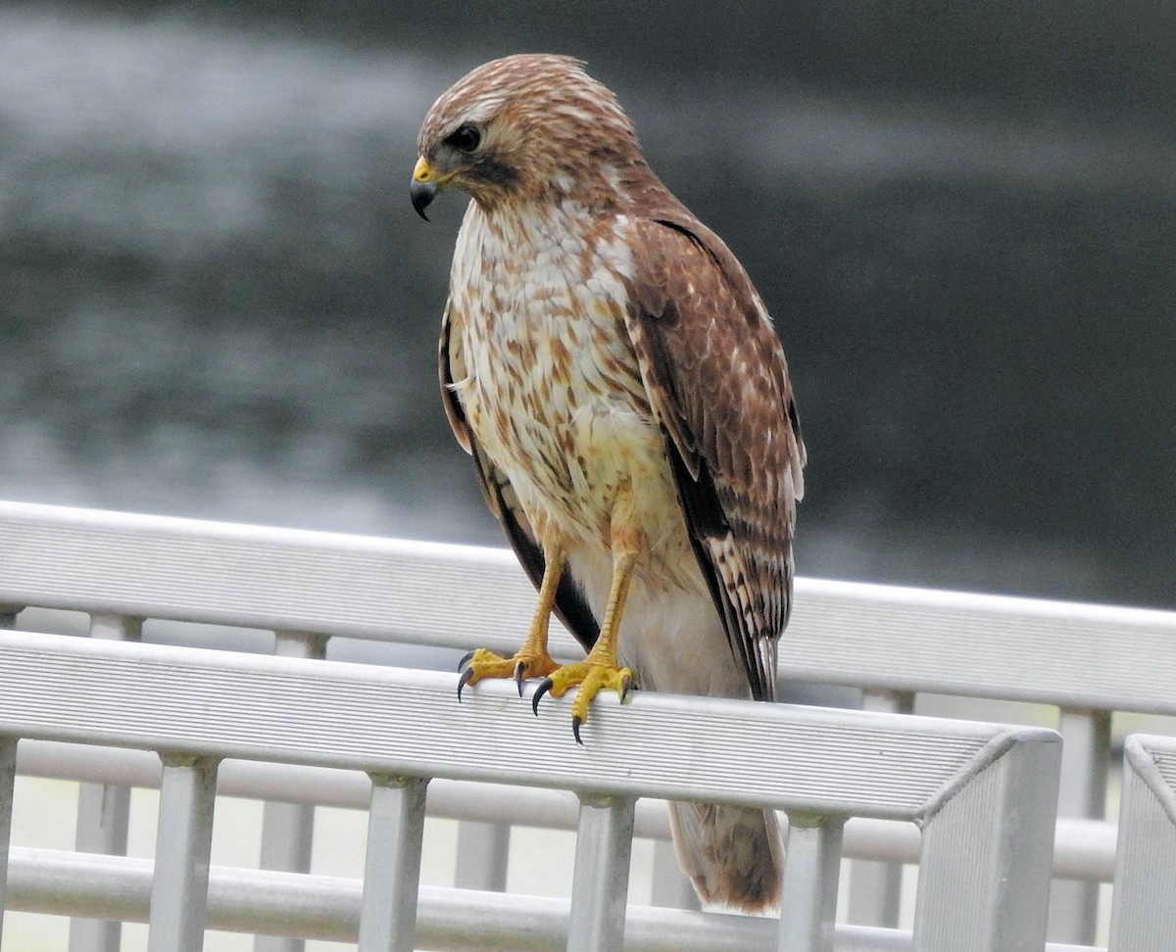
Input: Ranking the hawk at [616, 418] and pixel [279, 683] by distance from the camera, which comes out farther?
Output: hawk at [616, 418]
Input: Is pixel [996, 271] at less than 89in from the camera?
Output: Yes.
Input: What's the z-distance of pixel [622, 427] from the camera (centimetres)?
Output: 96.5
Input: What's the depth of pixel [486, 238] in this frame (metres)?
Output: 0.972
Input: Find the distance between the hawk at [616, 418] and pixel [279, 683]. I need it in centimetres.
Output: 24.8
